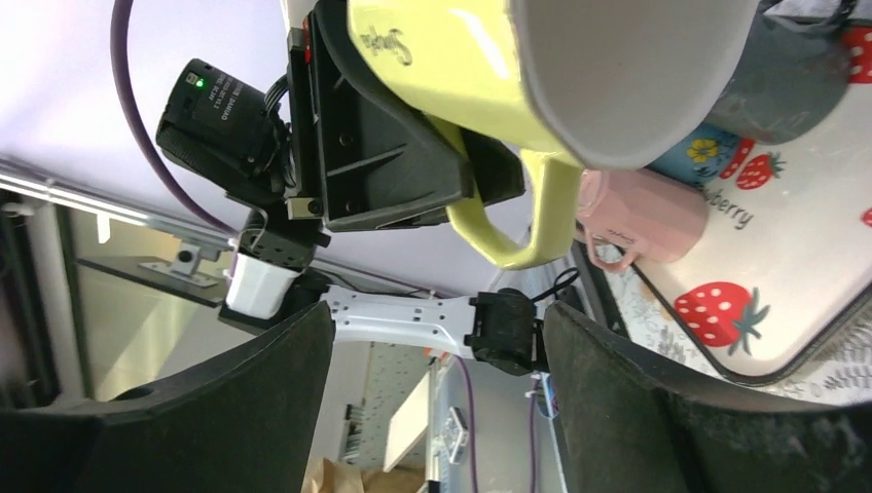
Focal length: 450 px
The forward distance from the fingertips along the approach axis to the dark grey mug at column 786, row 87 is 22.7 cm.
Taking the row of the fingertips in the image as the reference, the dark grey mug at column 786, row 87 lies above it.
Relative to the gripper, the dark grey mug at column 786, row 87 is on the right.
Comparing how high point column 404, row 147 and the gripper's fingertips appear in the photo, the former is higher.
